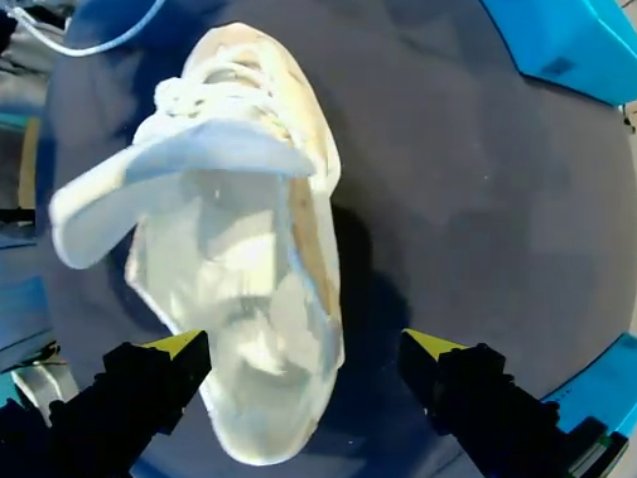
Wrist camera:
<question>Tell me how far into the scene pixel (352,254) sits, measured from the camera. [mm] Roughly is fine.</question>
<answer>around 205 millimetres</answer>
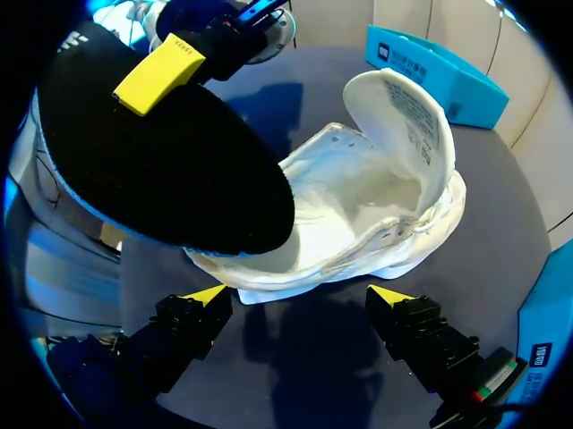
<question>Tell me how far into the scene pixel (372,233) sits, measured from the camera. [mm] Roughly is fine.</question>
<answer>around 82 millimetres</answer>
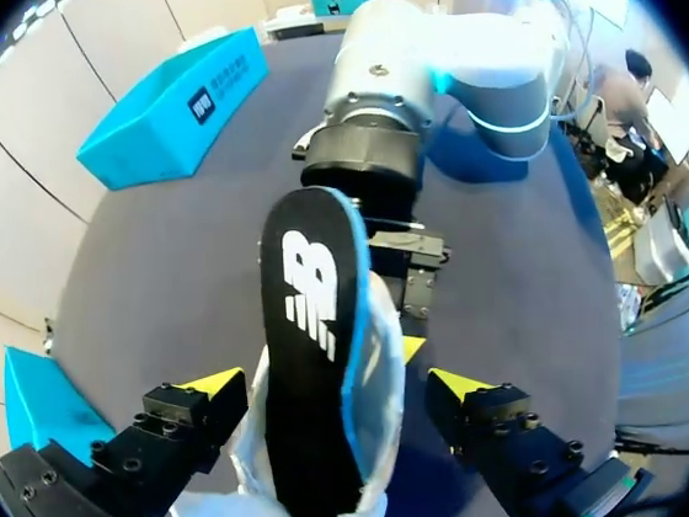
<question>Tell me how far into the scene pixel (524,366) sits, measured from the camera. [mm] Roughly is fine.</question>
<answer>around 190 millimetres</answer>
